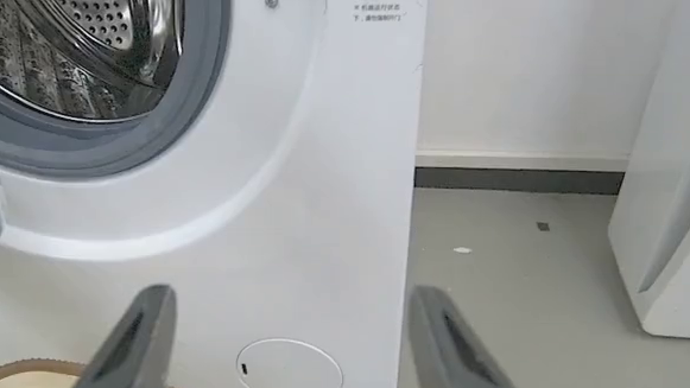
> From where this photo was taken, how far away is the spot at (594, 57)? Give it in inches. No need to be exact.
about 36 in
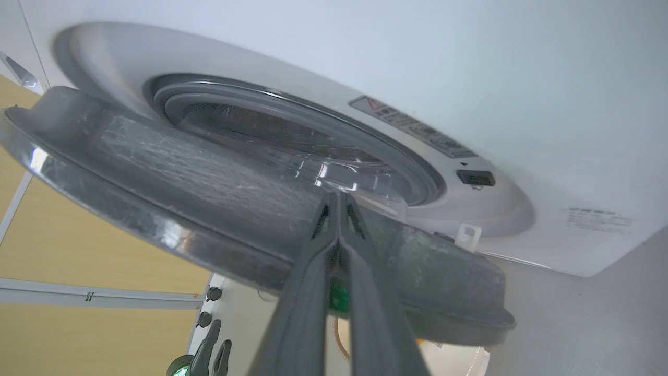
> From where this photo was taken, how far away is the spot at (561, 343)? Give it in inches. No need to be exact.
about 18 in
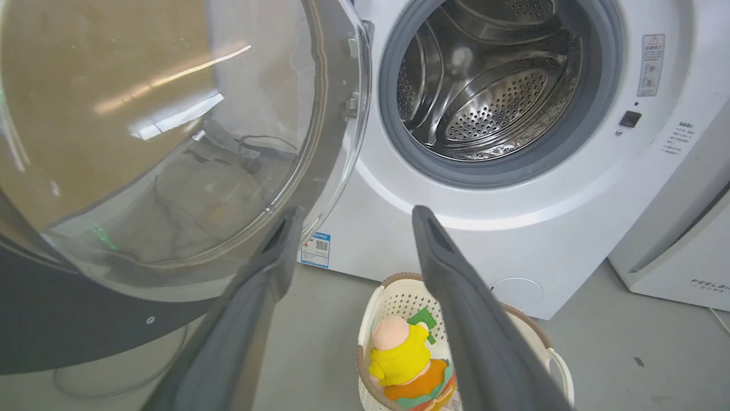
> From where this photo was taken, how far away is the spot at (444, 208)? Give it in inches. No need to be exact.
about 21 in
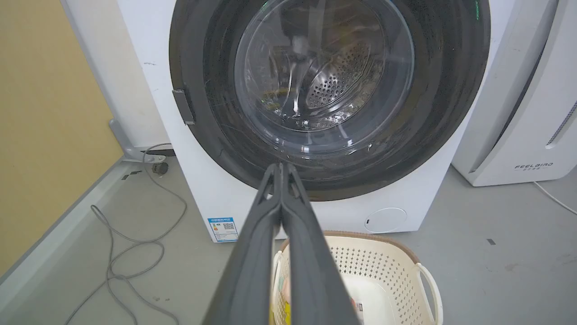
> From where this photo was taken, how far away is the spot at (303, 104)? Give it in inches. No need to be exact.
about 17 in
